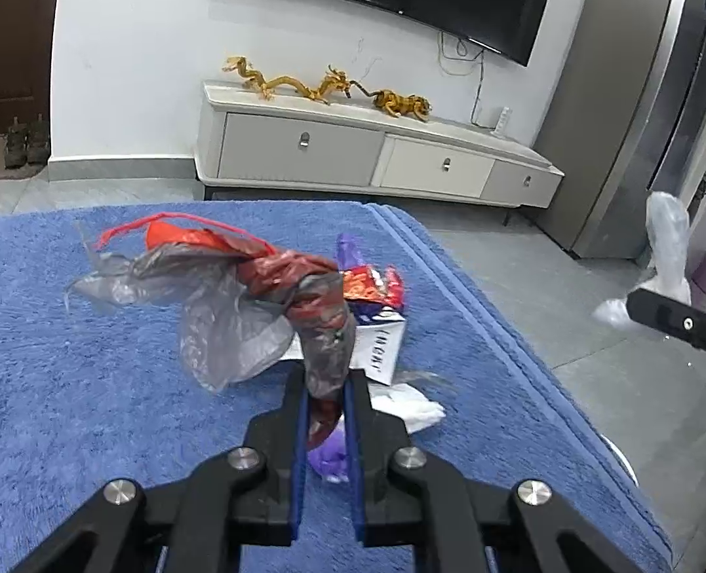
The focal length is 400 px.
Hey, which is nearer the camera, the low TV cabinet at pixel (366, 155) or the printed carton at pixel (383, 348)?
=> printed carton
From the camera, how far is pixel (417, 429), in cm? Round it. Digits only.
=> 29
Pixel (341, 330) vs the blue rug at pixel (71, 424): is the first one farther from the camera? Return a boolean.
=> false
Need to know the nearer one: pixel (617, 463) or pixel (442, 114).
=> pixel (617, 463)
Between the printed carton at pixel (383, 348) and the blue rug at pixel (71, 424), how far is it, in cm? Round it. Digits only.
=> 23
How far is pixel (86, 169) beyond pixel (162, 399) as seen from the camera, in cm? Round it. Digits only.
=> 101
